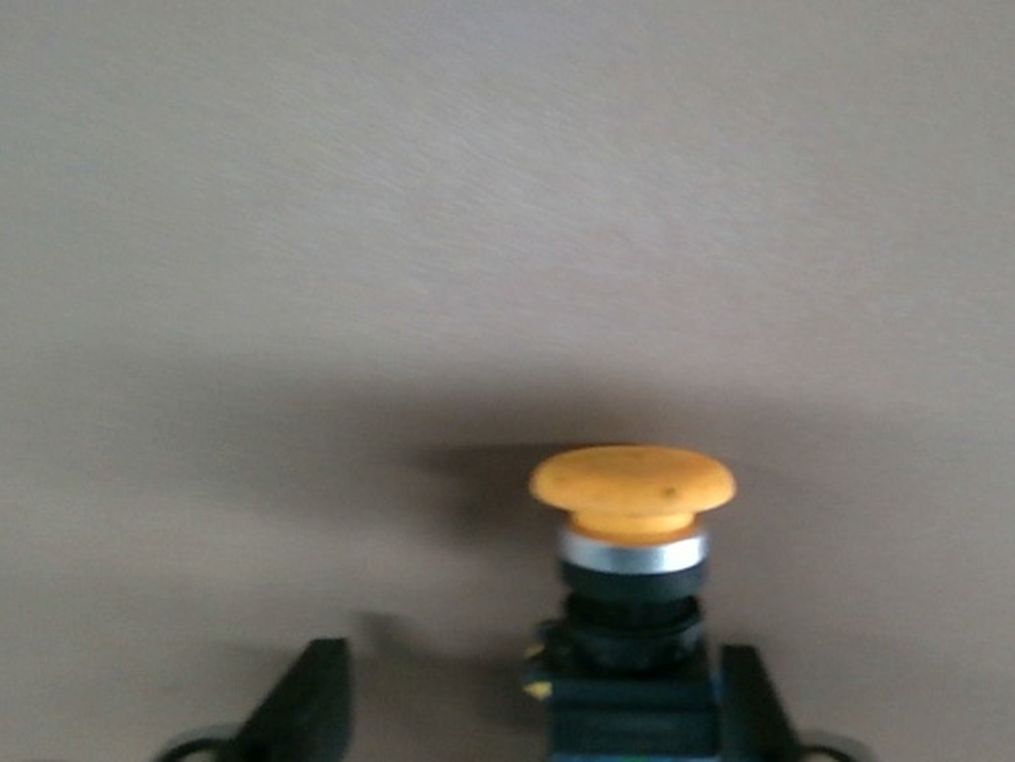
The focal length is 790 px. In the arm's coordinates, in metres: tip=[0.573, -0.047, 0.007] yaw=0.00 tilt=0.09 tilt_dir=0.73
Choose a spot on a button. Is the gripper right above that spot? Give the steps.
Button: at (632, 489)
Where the gripper would land: (539, 677)
Error right in the picture ≈ 0.017 m
Error up in the picture ≈ 0.043 m
Picture right, in the arm's axes = (cos(yaw), sin(yaw)) = (cos(0.00), sin(0.00)) = (1.000, 0.000)
Picture up, in the arm's axes = (-sin(yaw), cos(yaw)) = (0.000, 1.000)
Move = error right × picture right + error up × picture up = 0.017 × (1.000, 0.000) + 0.043 × (0.000, 1.000) = (0.017, 0.043) m
Target = tip + move = (0.573, -0.047) + (0.017, 0.043) = (0.590, -0.004) m
Distance to move = √(0.017² + 0.043²) = 0.046 m
Lined up (within 0.02 m)? 0.046 ≥ 0.02, so no
